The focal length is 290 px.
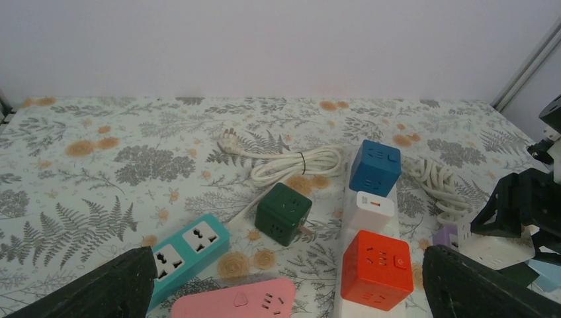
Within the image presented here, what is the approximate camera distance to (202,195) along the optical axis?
17.21 inches

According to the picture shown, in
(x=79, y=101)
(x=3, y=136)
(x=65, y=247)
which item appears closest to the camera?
(x=65, y=247)

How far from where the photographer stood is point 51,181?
1.363ft

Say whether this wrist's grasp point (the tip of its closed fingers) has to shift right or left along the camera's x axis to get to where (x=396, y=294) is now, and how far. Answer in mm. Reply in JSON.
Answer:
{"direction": "right", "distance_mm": 117}

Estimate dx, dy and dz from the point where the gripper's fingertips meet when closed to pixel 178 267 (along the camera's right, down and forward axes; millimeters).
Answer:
(-120, 90, 231)

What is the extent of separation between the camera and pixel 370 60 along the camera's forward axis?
64.4 centimetres

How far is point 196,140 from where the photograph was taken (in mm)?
523

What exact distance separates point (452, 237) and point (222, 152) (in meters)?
0.389

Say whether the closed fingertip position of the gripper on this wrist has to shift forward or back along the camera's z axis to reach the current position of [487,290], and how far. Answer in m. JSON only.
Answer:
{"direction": "back", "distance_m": 0.031}

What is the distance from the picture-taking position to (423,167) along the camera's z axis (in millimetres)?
516

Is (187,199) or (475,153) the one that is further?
(475,153)

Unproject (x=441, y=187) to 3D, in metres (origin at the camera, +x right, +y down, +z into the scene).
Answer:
(0.275, 0.051, 0.489)

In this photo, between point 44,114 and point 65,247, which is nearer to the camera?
point 65,247

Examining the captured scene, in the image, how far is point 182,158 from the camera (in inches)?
19.12

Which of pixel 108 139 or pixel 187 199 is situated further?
pixel 108 139

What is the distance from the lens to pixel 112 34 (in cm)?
49.6

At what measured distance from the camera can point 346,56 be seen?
0.624m

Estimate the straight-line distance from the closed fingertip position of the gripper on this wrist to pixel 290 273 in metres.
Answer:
0.300

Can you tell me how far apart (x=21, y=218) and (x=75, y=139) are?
0.157 m

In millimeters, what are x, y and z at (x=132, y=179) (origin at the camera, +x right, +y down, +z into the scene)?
(-230, 33, 439)

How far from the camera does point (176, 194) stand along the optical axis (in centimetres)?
43.2

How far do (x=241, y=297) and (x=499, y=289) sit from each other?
28.6 cm

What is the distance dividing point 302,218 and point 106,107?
44.3cm

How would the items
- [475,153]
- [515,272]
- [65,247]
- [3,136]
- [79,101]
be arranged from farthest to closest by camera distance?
[475,153] > [79,101] > [3,136] > [515,272] > [65,247]

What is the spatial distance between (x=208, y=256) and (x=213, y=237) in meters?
0.024

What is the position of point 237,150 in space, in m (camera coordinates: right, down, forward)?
(-0.076, -0.013, 0.491)

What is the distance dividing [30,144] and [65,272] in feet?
0.825
